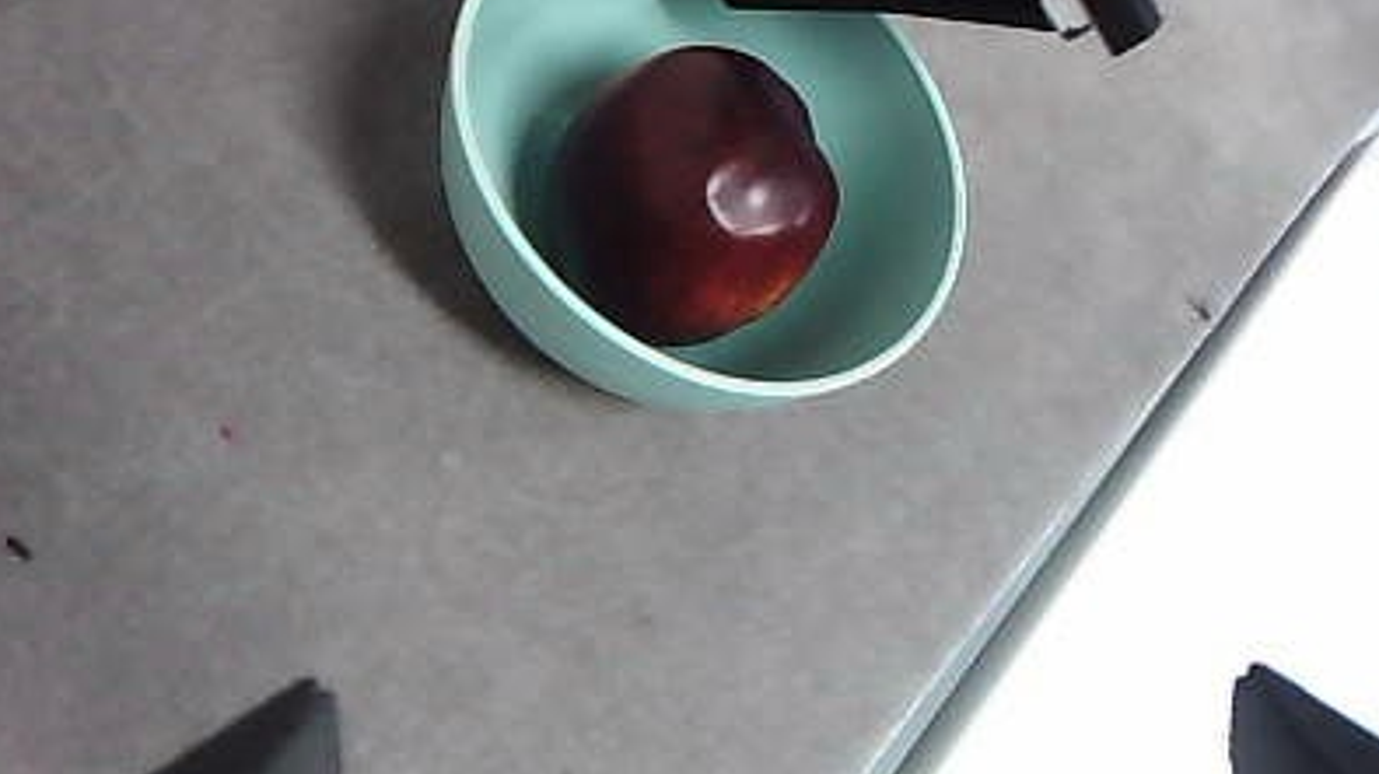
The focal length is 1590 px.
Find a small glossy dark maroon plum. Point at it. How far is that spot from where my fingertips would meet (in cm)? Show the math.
Where the fingertips would meet: at (802, 717), depth ≈ 12.3 cm
Small glossy dark maroon plum: at (698, 176), depth ≈ 33.5 cm
Forward = object depth − fingertip depth = 33.5 − 12.3 = 21.2 cm
Right of the fingertips ≈ -2.0 cm
Down from the fingertips ≈ -6.3 cm
Straight-line distance = √(forward² + right² + down²) = √(21.2² + (-2.0)² + (-6.3)²) = 22.2 cm
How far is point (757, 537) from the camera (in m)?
0.38
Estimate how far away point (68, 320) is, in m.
0.32
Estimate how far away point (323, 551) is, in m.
0.32
